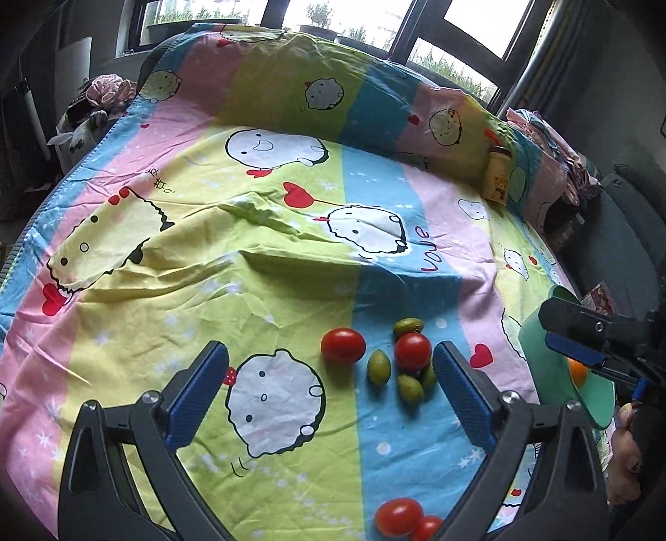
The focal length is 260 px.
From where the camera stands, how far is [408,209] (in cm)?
33.5

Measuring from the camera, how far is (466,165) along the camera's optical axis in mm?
508

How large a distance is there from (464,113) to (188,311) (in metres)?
0.634

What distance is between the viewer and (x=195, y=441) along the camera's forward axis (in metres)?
0.103

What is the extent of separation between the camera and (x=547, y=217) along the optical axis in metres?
0.614

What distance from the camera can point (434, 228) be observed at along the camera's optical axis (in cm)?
34.1

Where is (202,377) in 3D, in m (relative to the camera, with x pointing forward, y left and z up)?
(0.083, 0.051, -0.041)

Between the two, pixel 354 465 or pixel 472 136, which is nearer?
pixel 354 465

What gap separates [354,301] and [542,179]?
75.1 cm

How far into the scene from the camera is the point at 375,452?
14.9 cm

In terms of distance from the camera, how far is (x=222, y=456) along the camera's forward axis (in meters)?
0.100

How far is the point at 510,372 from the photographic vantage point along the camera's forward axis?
0.195m

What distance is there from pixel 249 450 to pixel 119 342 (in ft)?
0.417

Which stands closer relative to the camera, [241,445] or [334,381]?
[241,445]

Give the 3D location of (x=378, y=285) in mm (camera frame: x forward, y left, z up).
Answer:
(223, -39, -11)

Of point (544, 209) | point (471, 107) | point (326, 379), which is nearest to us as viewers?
point (326, 379)

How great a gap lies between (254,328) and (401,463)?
0.487ft

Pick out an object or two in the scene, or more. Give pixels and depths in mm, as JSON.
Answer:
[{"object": "bowl", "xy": [538, 333], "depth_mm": 203}]
